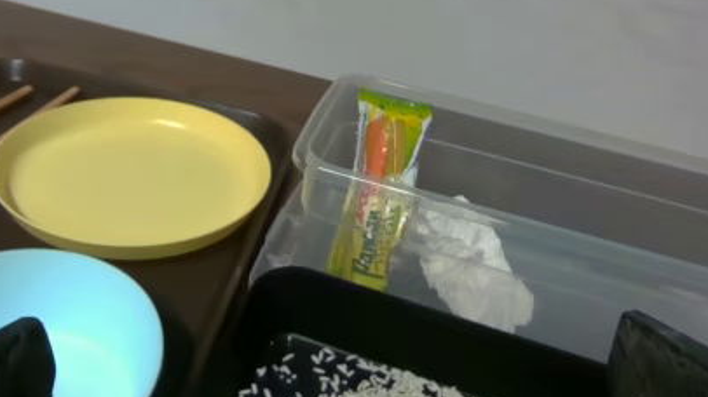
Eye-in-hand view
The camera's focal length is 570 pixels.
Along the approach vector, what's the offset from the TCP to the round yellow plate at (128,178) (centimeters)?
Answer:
28.6 cm ahead.
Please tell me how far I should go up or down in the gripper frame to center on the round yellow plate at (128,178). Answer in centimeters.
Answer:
It's 10.7 cm down.
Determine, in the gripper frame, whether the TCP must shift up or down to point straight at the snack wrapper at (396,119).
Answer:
Move down.
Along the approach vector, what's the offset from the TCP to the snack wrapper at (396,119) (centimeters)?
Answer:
26.2 cm ahead.
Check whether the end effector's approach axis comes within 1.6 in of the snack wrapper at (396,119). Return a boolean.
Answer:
False
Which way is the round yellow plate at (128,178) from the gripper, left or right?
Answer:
left
